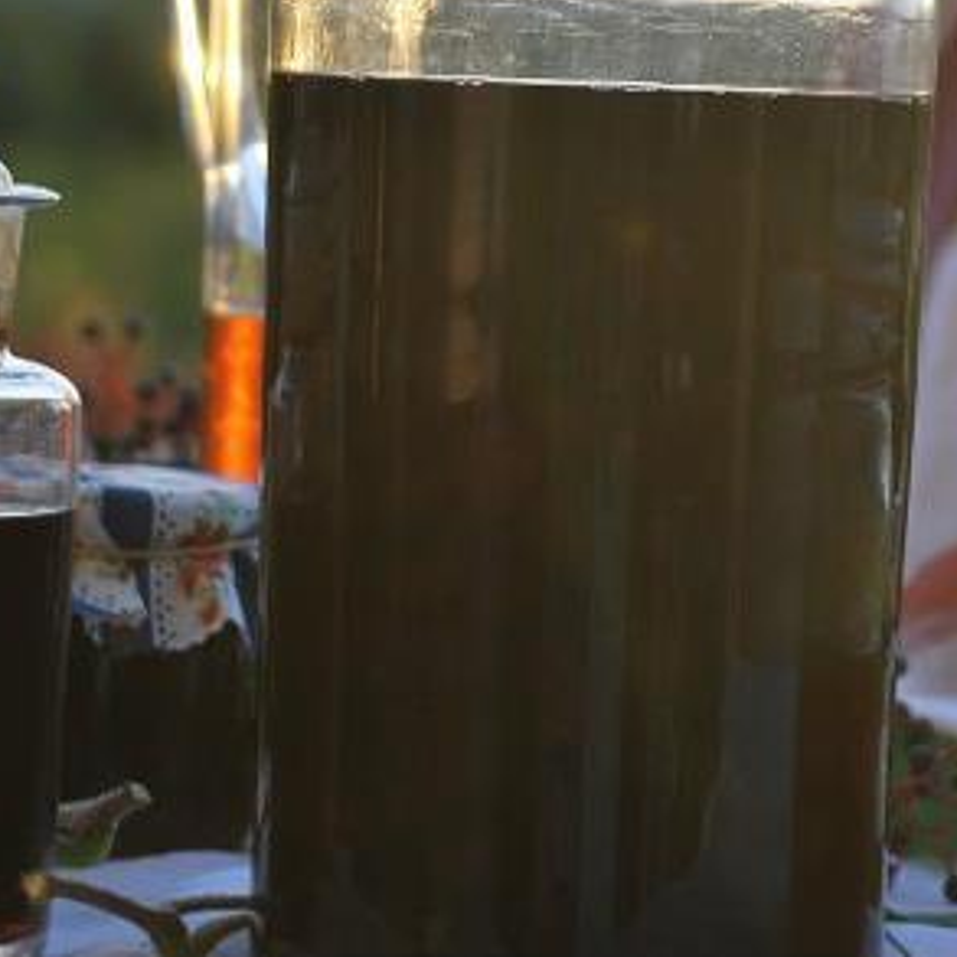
- Does the gap between the lens and the small glass jar near [164, 654] exceed 21 in? Return a boolean.
= true
- If I drew a straight line from the small glass jar near [164, 654] to the point at [700, 380], how long would it be in inches? No need to be exact. Just the number.
= 8
- What's the z-distance of the point at [700, 380] from the camera in inches? No need to be exact. Just the number.
= 41
- what is distance of the point at [187, 713] to the camera
Use inches. No need to be exact. Just the number.
= 47
- Is it more than 20 in from the camera to the point at [481, 416]? Return a boolean.
= true
- Is the point at [713, 204] more distant from the camera than 80 in? Return a boolean.
= false
